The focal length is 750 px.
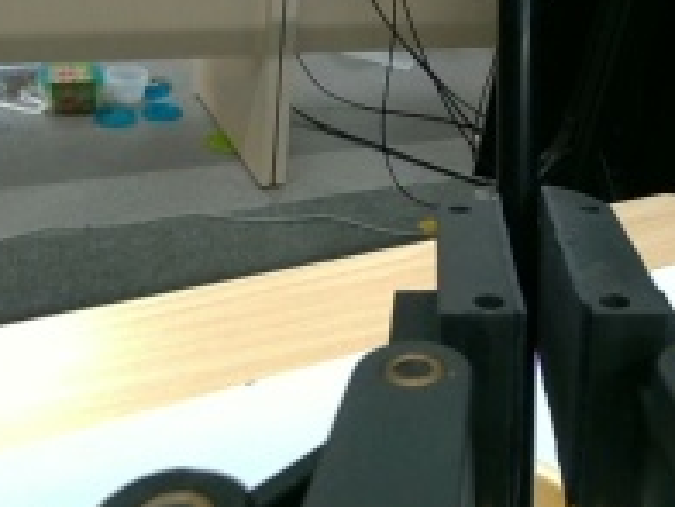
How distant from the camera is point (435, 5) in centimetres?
166.5

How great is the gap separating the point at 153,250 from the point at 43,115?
66.1cm

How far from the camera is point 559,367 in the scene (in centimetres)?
8.7

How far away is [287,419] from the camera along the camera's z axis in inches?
12.84

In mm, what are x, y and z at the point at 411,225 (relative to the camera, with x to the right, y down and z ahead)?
(176, -65, 1745)

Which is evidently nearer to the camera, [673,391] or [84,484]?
[673,391]

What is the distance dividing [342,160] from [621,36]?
3.008 feet

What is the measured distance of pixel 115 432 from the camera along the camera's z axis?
1.049 feet

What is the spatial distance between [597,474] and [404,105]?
2.244 metres

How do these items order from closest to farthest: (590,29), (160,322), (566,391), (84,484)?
(566,391) < (84,484) < (160,322) < (590,29)

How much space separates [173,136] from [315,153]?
360mm

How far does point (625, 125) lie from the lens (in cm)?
130.6

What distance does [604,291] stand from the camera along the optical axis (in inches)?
3.11

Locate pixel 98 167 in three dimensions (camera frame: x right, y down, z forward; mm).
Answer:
(-545, -204, 1833)

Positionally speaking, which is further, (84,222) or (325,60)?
(325,60)

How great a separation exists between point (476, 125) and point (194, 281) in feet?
3.082

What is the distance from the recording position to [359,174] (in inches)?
75.77

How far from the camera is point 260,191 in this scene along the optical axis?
1812 mm

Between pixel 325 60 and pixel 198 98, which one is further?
pixel 325 60

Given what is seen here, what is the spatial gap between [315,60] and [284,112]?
0.819 metres

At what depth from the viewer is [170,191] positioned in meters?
1.776

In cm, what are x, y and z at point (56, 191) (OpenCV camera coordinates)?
(-60.0, -13.9, 173.6)

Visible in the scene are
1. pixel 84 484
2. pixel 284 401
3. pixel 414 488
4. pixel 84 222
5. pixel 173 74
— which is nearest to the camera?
pixel 414 488
